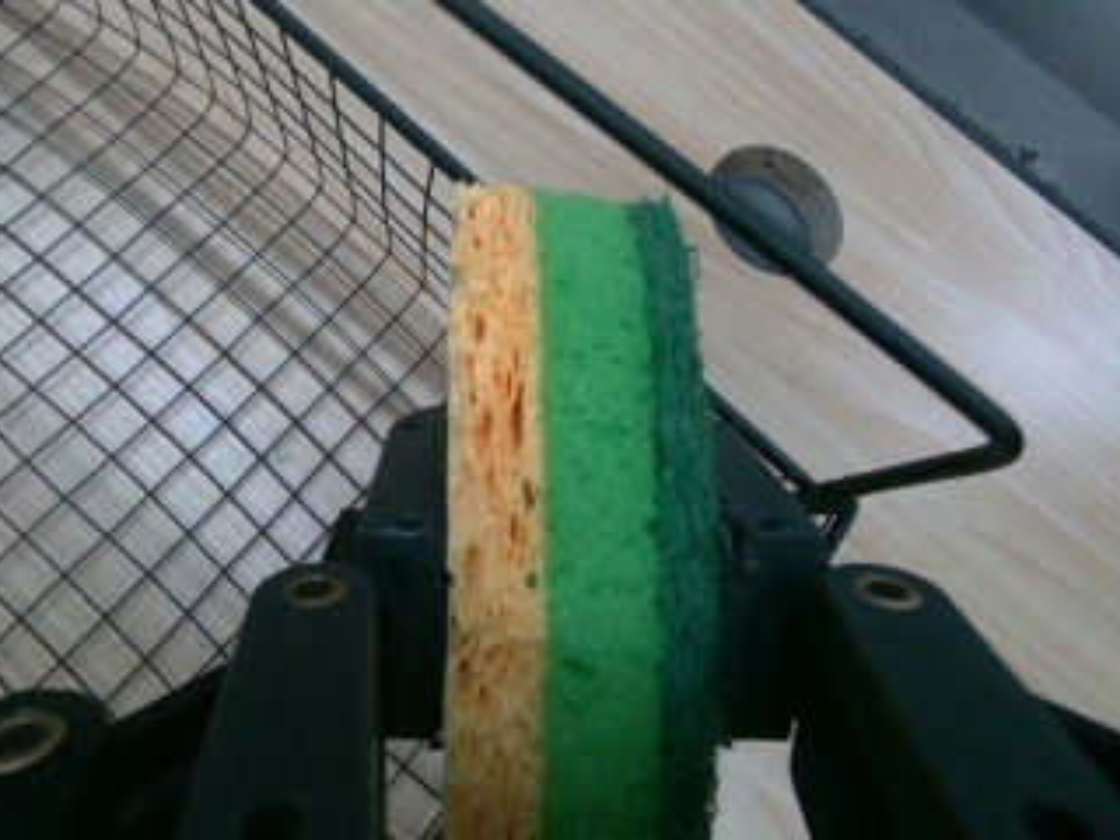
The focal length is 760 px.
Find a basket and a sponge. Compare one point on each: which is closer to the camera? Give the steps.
Basket: at (78, 407), depth ≈ 18.7 cm
Sponge: at (582, 729), depth ≈ 6.9 cm
Depths: 6.9 < 18.7
Closer: sponge
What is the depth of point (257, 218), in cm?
21.1
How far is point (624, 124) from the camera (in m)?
0.096
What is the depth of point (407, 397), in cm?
20.5
